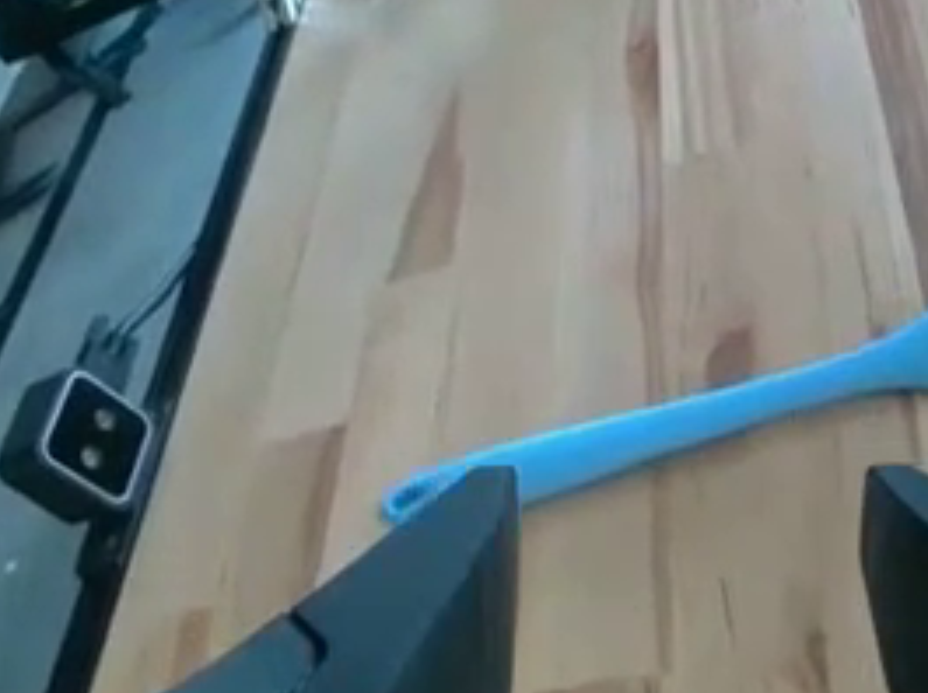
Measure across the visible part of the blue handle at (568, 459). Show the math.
Actual size ≈ 17.8 cm
Endpoints: (382, 509), (893, 372)
Size in the image = √((893 − 382)² + (509 − 372)²) = 529 px
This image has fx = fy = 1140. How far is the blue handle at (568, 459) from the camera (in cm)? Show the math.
Distance from the camera = focal length × actual size ÷ size in the image = 1140 × 17.8 ÷ 529 = 38.4 cm
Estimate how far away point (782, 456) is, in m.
0.349
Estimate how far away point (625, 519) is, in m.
0.359
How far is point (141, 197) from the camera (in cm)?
248.4
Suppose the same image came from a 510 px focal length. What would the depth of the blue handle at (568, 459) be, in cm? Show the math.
Distance from the camera = focal length × actual size ÷ size in the image = 510 × 17.8 ÷ 529 = 17.2 cm
